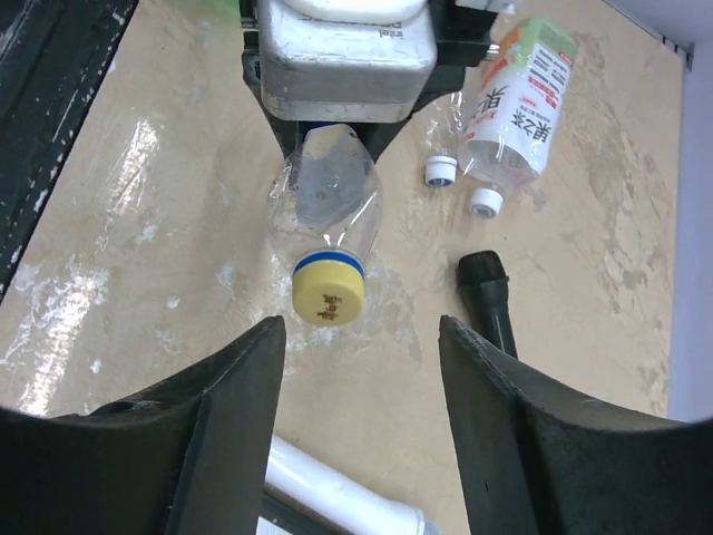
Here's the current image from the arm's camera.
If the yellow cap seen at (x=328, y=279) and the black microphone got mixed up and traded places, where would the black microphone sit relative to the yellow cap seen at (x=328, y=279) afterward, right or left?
left

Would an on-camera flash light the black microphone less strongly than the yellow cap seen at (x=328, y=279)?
yes

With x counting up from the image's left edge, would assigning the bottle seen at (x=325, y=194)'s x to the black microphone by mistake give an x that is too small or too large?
too small

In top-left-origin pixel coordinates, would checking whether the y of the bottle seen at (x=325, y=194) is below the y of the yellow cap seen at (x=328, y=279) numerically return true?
yes

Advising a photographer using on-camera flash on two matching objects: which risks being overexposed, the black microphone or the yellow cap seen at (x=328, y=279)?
the yellow cap

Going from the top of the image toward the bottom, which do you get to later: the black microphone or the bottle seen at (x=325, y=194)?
the black microphone

